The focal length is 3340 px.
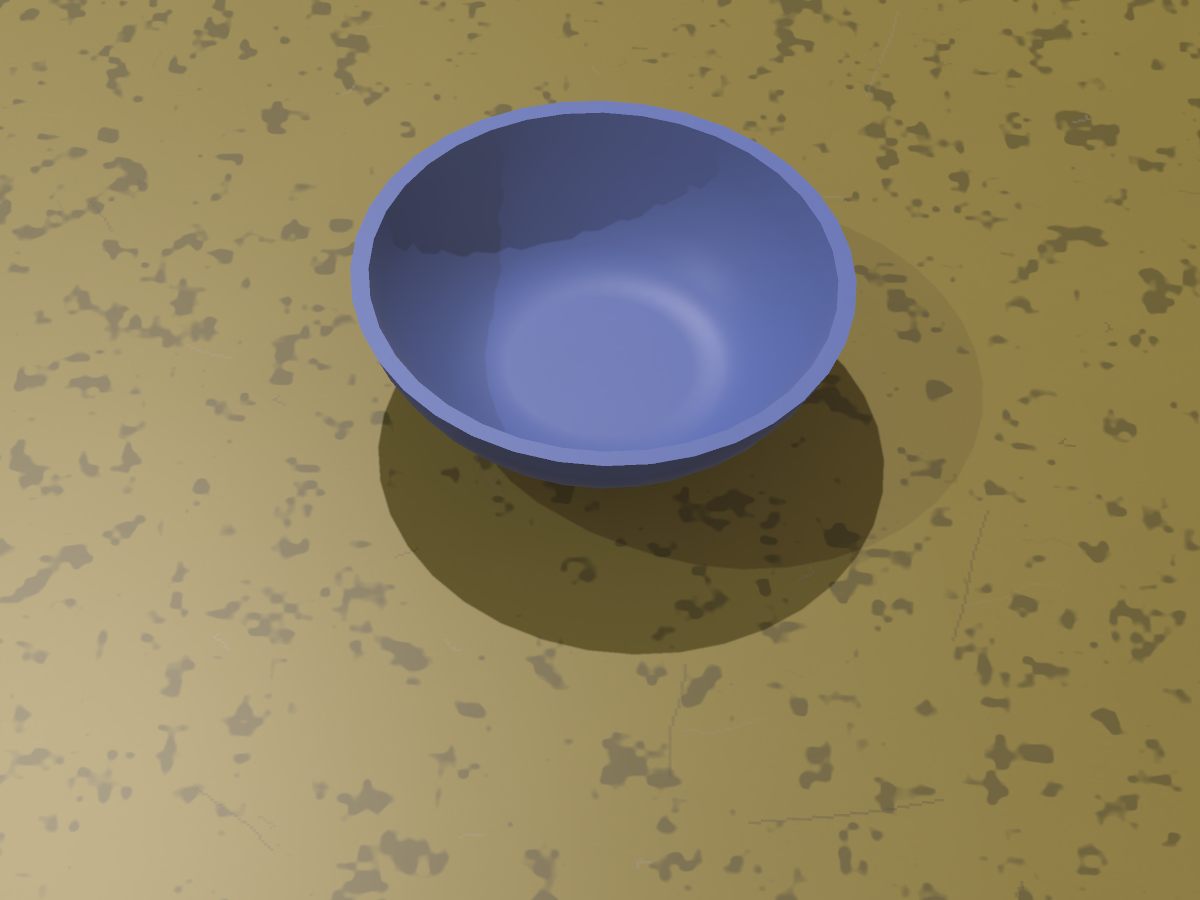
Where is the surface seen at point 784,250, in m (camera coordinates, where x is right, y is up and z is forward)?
(0.031, 0.034, 0.567)

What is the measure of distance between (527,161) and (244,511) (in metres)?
0.081

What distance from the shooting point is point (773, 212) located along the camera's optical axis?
569 mm

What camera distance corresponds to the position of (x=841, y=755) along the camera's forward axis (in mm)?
519

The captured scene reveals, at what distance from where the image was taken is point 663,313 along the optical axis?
57.4cm

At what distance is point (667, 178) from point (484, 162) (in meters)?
0.032

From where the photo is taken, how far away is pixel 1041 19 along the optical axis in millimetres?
634

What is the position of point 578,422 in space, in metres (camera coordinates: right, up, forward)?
(-0.004, 0.005, 0.557)

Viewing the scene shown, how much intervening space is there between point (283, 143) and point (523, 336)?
6.7cm

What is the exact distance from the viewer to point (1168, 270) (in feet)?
1.941

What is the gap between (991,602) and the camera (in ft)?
1.773

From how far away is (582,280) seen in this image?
1.898ft

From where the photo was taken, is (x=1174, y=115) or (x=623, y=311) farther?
(x=1174, y=115)

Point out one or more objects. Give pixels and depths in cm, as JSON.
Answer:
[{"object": "bowl", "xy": [602, 291], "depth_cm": 57.7}]

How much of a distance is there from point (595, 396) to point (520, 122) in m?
0.050

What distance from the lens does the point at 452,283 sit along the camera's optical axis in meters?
0.570

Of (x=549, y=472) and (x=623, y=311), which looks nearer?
(x=549, y=472)

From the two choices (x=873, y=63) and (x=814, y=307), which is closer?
(x=814, y=307)
